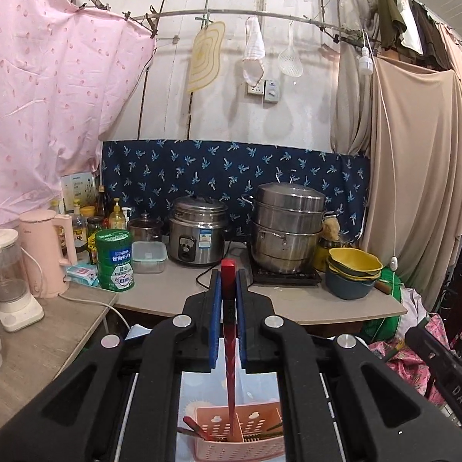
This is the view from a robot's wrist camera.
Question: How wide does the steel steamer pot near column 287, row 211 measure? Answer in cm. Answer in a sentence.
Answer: Measured across, the steel steamer pot near column 287, row 211 comes to 26.8 centimetres.

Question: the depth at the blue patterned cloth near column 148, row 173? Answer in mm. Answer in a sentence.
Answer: The depth of the blue patterned cloth near column 148, row 173 is 1148 millimetres.

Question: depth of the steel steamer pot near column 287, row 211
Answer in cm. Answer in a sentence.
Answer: In camera coordinates, the steel steamer pot near column 287, row 211 has a depth of 80.2 centimetres.

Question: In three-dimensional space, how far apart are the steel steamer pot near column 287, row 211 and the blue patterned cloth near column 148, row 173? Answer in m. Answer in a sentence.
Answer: The Euclidean distance from the steel steamer pot near column 287, row 211 to the blue patterned cloth near column 148, row 173 measures 0.738 metres.

